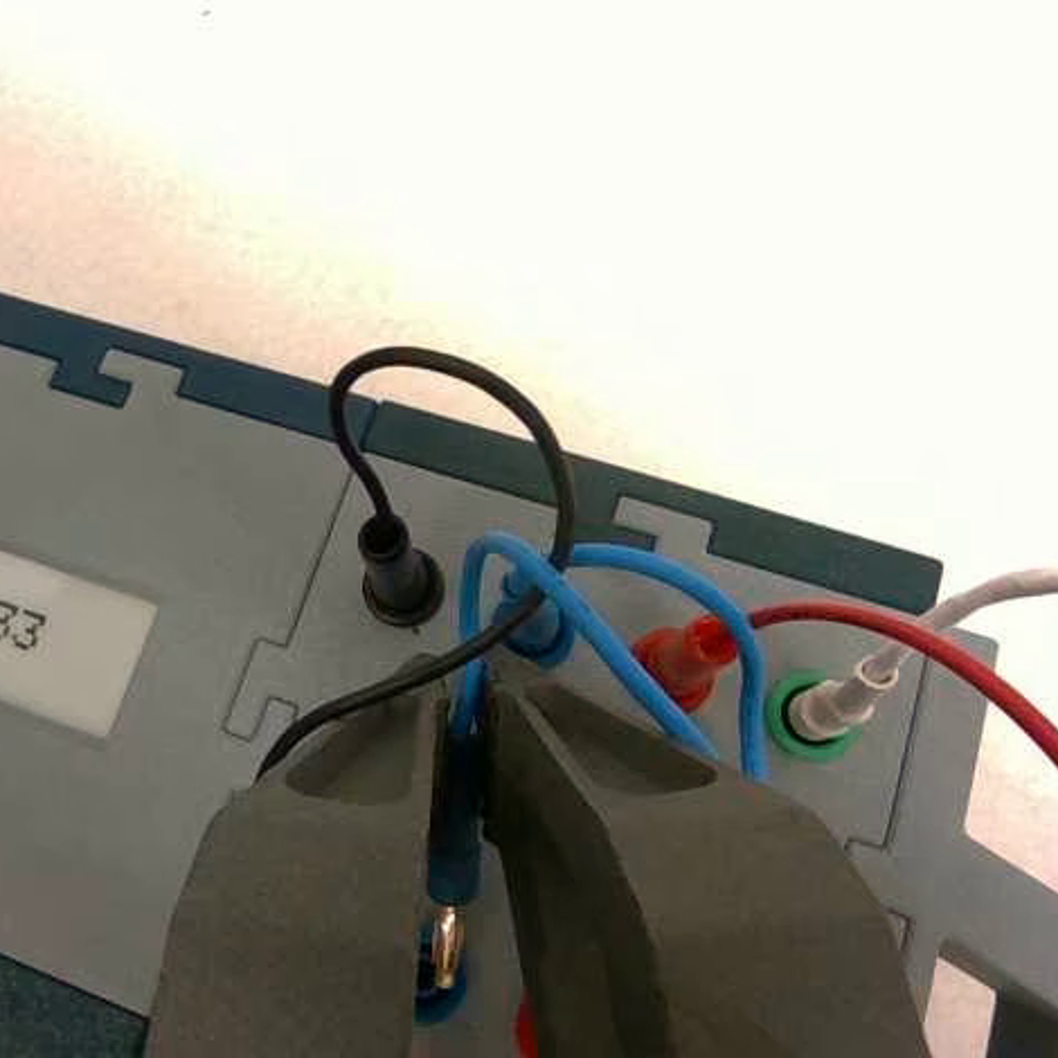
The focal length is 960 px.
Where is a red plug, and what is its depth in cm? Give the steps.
Location: (694, 651)
Endpoints: (665, 625), (716, 682)
Size in the image = sqrt((716 - 665)^2 + (682 - 625)^2) = 76 px
True size: about 1.2 cm
Depth = focal length * true size / size in the image = 960 * 1.2 / 76 = 15.2 cm
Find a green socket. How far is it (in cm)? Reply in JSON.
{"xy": [784, 732], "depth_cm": 15.2}
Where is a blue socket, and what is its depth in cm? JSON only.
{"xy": [455, 989], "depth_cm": 14.8}
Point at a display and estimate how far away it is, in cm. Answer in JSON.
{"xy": [14, 629], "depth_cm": 17.4}
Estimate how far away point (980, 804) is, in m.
0.229
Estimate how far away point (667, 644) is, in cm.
15.4
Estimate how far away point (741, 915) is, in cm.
7.1
